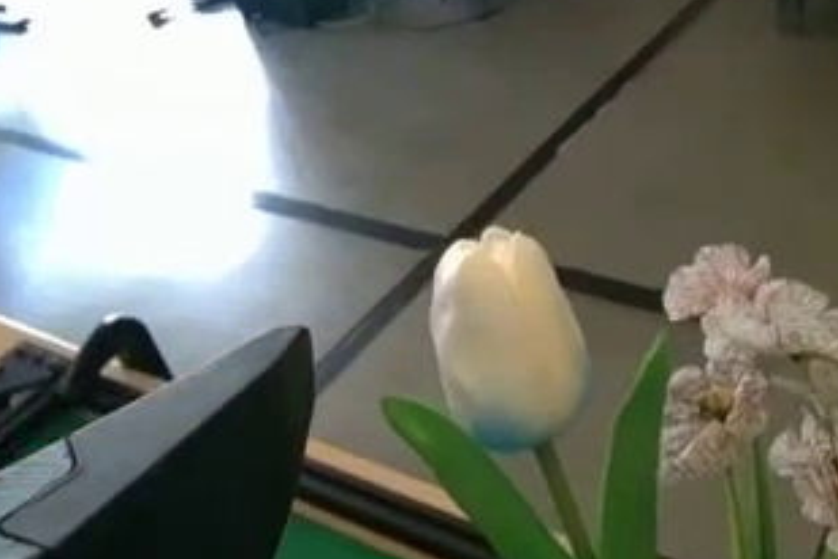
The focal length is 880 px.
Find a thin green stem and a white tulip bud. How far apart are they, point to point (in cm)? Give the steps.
Thin green stem: pixel (562, 497), depth ≈ 19.7 cm
White tulip bud: pixel (508, 337), depth ≈ 18.2 cm
Offset across the image ≈ 3.9 cm
Depth offset = 19.7 - 18.2 = 1.5 cm
Total distance = √(offset across the image² + depth offset²) = √(3.9² + 1.5²) = 4.2 cm
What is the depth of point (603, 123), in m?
2.56
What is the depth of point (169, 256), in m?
2.33
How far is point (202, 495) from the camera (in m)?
0.08
